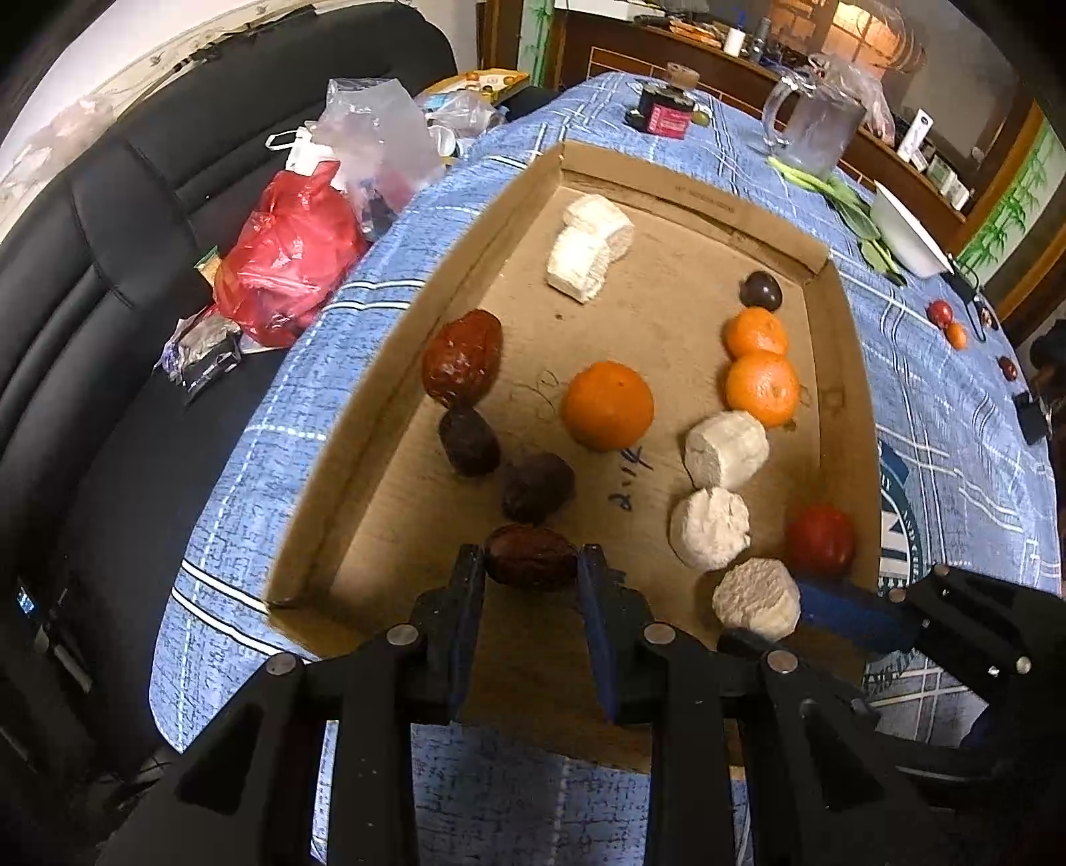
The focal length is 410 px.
[request] Find the true width of the orange fruit near column 608, row 407. Measure in cm.
[reply] 3.3 cm
[request] At what distance from the camera does the cardboard box appear? Measure in cm.
[reply] 14.0 cm
[request] How far is the dark round fruit near column 760, row 290 from where the picture was taken? Measure in cm.
[reply] 19.6 cm
